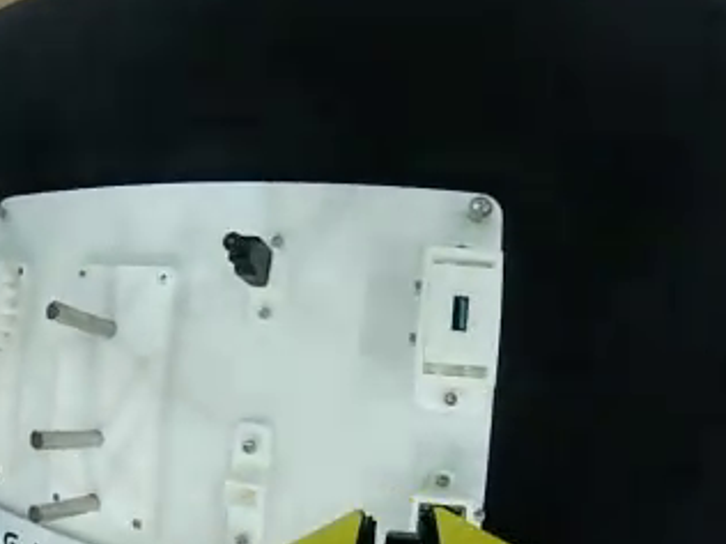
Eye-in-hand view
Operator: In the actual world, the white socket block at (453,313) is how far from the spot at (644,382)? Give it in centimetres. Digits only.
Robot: 8.9
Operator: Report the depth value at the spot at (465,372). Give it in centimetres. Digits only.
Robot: 15.9
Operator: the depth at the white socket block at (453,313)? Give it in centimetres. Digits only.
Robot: 16.5
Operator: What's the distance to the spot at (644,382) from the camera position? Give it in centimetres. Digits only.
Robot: 17.2
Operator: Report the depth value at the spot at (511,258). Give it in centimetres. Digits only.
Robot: 19.5
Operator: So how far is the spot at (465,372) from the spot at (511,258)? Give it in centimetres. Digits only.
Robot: 6.0
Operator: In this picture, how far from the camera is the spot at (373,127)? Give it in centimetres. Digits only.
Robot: 22.4
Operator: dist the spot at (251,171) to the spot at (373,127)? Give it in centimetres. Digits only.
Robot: 6.0
